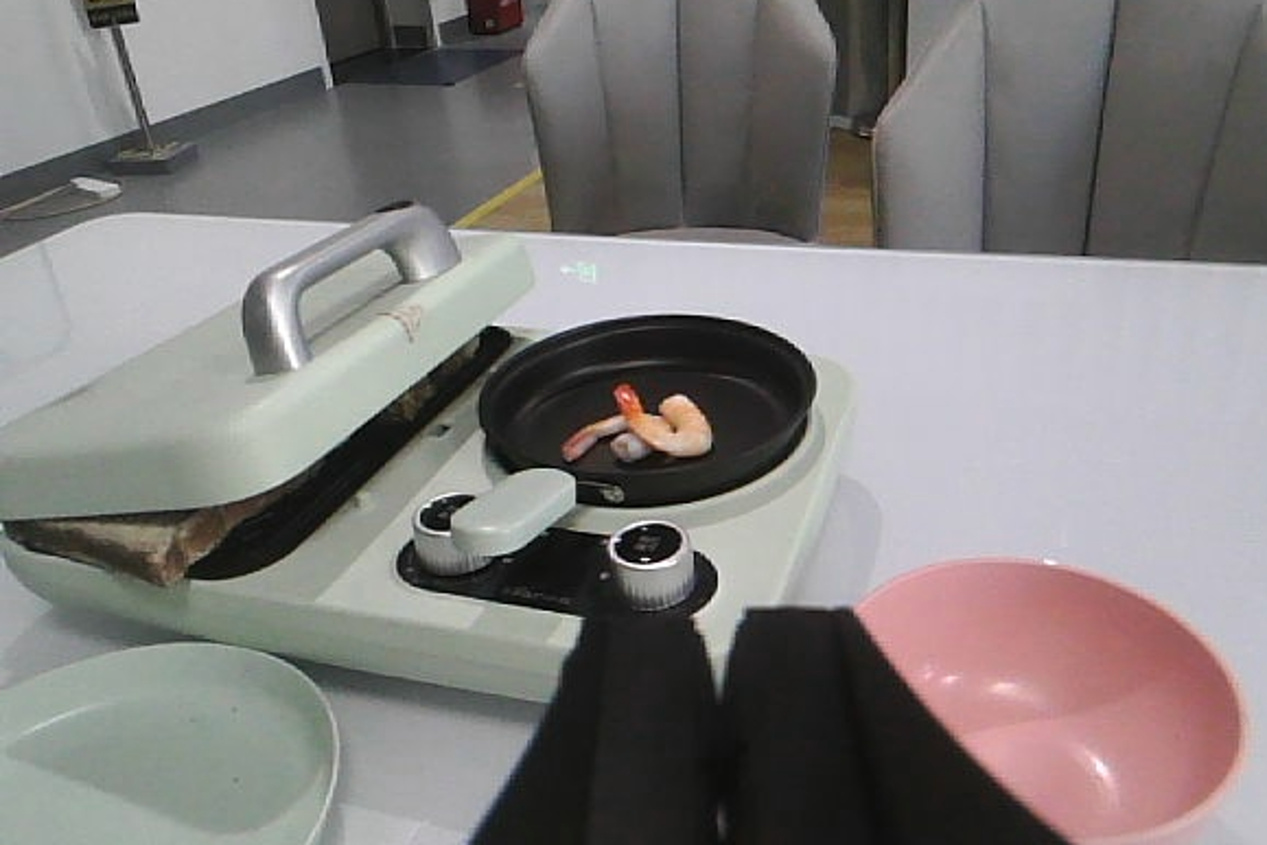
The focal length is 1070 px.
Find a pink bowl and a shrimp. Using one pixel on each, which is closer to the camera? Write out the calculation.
Pink bowl: at (1101, 710), depth: about 39.7 cm
Shrimp: at (679, 430), depth: about 50.9 cm
Comparison: 39.7 < 50.9
Answer: pink bowl
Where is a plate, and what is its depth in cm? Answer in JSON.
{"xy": [167, 769], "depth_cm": 42.2}
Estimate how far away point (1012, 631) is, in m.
0.427
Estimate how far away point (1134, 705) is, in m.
0.387
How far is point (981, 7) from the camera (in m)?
1.233
